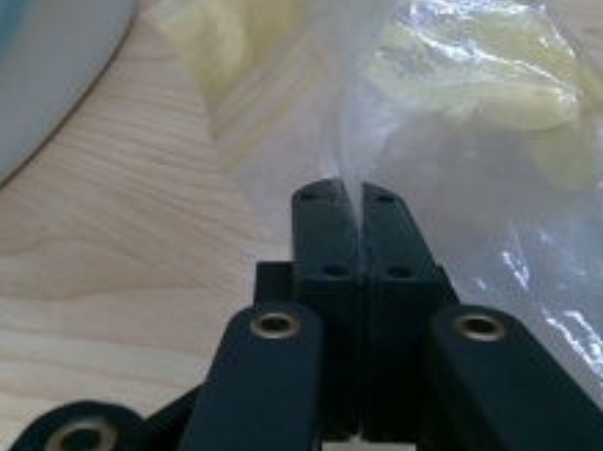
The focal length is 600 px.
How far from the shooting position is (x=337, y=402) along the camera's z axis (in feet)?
0.27

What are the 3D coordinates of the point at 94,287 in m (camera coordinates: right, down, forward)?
(-0.068, 0.020, 0.196)

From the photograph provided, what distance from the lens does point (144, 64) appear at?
25.4cm

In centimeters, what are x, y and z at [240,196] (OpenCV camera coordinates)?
(-2.1, -1.0, 20.8)

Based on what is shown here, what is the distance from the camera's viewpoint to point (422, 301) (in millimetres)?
80

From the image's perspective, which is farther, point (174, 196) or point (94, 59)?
point (94, 59)

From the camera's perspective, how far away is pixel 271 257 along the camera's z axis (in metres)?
0.20

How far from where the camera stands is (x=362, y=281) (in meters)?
0.08

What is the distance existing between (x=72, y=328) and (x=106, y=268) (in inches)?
0.89

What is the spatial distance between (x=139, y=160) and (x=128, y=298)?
0.189 ft

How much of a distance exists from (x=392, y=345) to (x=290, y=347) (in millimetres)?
18

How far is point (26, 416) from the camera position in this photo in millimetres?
175

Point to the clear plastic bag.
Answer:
[480,116]

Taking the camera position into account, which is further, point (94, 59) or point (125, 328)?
point (94, 59)

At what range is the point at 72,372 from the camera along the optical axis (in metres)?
0.18

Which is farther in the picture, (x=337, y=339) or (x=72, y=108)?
(x=72, y=108)

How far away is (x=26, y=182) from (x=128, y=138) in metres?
0.04

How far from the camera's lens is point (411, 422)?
83 mm
